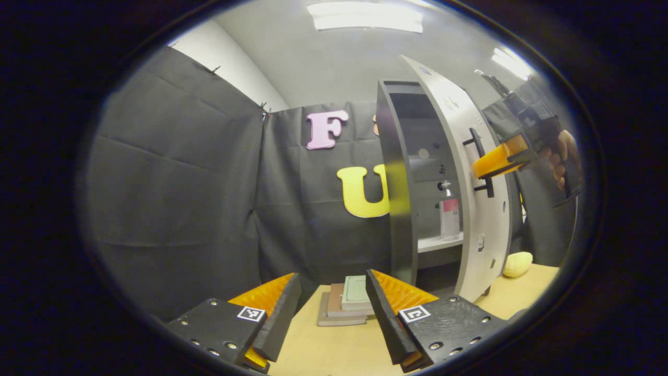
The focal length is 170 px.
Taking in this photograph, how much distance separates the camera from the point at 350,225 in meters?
0.893

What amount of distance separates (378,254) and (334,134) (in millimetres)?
879

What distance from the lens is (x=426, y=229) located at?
635mm

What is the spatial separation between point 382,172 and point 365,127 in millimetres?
391

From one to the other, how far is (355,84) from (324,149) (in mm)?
1899

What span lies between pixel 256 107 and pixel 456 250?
165.1 cm

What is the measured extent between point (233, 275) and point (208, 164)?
0.646m

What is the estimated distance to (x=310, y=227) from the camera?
0.914 m

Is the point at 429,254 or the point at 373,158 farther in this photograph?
the point at 373,158

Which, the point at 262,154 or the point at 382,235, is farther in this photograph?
the point at 262,154

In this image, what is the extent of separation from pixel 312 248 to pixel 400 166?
0.697 meters

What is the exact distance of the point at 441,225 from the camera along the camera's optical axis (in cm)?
44.1

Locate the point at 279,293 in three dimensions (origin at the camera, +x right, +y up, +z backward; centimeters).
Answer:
(-4.1, -9.3, -10.3)

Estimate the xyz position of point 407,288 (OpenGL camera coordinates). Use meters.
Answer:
(0.058, -0.087, -0.099)

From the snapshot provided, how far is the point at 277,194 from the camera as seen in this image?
96.2 cm

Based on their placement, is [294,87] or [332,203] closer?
[332,203]

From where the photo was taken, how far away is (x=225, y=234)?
2.233 feet

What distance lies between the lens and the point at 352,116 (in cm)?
108.9

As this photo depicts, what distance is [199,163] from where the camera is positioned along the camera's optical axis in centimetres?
58.6

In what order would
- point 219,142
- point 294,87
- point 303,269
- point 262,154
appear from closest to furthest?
1. point 219,142
2. point 303,269
3. point 262,154
4. point 294,87

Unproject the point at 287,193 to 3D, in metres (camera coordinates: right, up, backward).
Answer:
(-0.268, -0.026, -0.961)

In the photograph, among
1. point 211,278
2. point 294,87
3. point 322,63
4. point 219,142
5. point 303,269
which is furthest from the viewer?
point 294,87

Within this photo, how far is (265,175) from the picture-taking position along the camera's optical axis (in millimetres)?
1000
